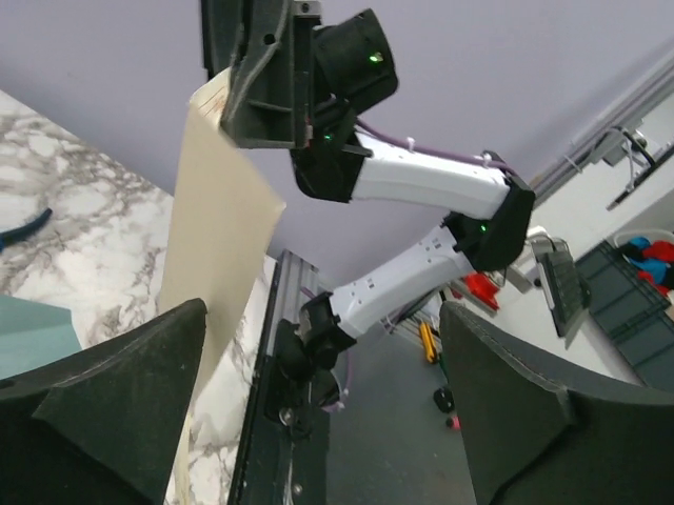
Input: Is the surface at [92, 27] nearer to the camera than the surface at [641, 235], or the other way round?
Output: That's the surface at [92, 27].
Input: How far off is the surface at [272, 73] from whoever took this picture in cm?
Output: The depth is 26.2 cm.
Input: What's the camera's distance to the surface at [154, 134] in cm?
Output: 74.6 cm, roughly.
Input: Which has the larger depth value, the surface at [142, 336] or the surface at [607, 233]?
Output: The surface at [607, 233].
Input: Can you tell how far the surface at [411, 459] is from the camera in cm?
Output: It's 71.4 cm away.
